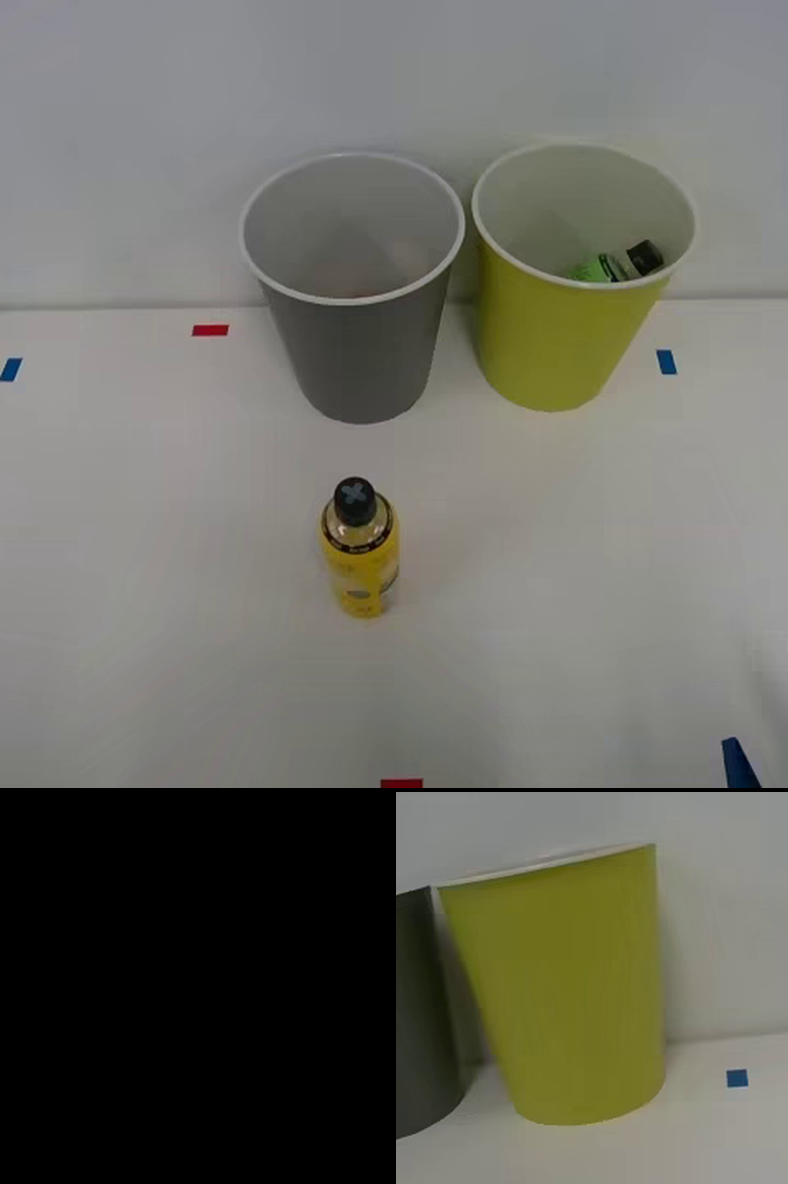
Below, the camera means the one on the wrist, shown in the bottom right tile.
teleop here, will the green bin at <572, 998> fit between the pads at 8 cm open? (yes/no) No.
Find the depth of the green bin at <572, 998>. [centimetres] Tell me briefly. Somewhere near 48.5 cm.
